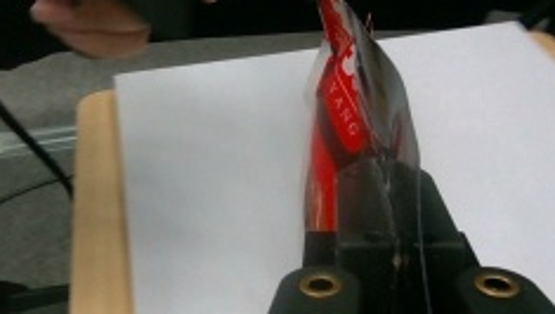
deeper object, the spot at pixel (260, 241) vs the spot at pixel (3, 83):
spot at pixel (3, 83)
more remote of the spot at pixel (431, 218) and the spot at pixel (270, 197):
spot at pixel (270, 197)
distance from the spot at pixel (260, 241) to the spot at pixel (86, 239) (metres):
0.153
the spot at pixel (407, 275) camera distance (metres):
0.078
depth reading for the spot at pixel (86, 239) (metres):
0.452
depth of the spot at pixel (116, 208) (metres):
0.474
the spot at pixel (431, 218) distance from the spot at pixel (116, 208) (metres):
0.426
